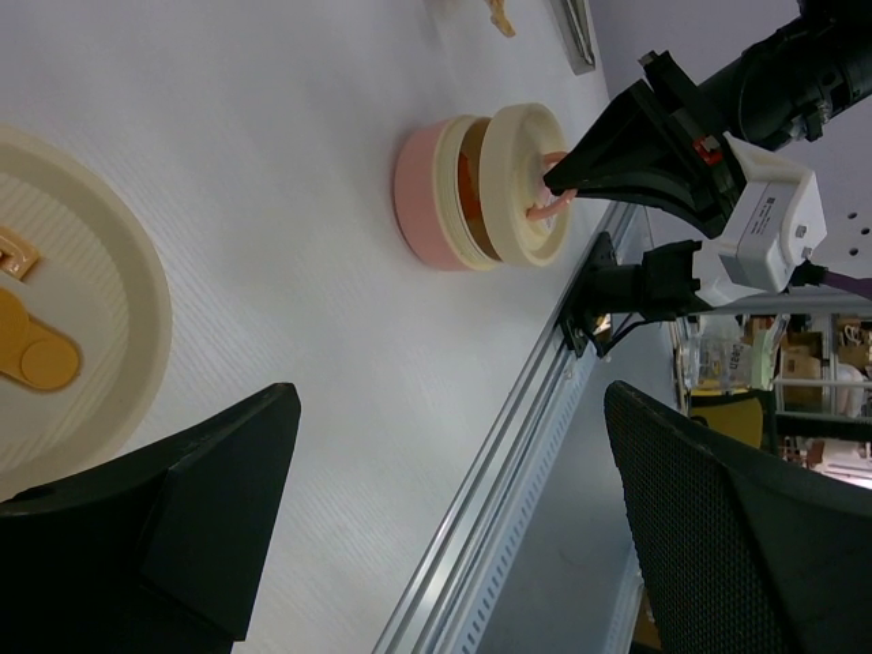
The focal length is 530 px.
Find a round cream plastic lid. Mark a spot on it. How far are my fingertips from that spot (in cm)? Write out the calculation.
Where the fingertips would meet: at (446, 396), depth ≈ 14.9 cm
Round cream plastic lid: at (522, 135), depth ≈ 35.7 cm
Forward = object depth - fingertip depth = 35.7 - 14.9 = 20.8 cm
Right of the fingertips ≈ 5.3 cm
Down from the fingertips ≈ -14.9 cm
Distance = √(forward² + right² + down²) = √(20.8² + 5.3² + (-14.9)²) = 26.1 cm
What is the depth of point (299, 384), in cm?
32.0
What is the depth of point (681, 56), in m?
0.748
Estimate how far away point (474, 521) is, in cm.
47.9
